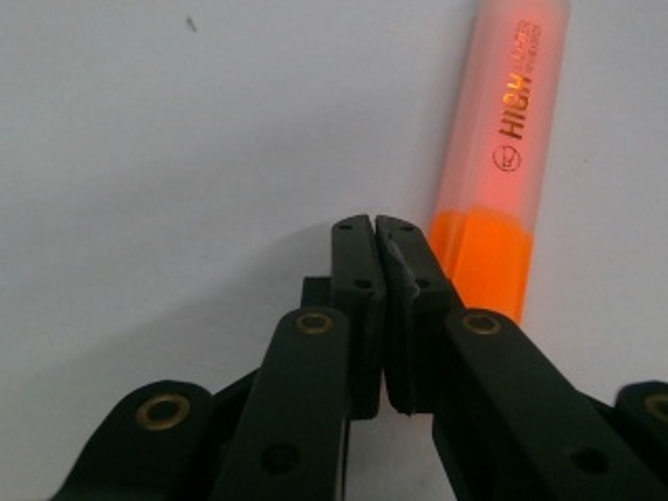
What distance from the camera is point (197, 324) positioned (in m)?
0.105

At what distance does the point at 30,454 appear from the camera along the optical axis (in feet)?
0.308

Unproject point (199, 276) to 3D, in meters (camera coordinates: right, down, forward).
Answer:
(-0.032, 0.006, 0.108)

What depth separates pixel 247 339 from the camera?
105 mm

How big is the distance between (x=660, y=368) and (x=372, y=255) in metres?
0.086

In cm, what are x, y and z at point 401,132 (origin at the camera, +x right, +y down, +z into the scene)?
(1.9, -3.3, 12.5)

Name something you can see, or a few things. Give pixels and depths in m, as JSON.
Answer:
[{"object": "translucent orange highlighter pen", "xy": [497, 157], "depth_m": 0.112}]

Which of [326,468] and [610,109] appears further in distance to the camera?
[610,109]

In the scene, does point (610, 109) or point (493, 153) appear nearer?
point (493, 153)

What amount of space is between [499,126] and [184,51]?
0.287ft

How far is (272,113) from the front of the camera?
0.402 feet

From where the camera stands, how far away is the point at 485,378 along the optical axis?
6.1cm

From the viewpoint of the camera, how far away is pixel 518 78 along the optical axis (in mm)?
119

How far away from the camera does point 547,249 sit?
119mm

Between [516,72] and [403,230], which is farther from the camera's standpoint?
[516,72]

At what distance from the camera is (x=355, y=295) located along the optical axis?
0.248ft

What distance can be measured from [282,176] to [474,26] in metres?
0.078

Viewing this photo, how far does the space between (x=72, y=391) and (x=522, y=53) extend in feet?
0.447
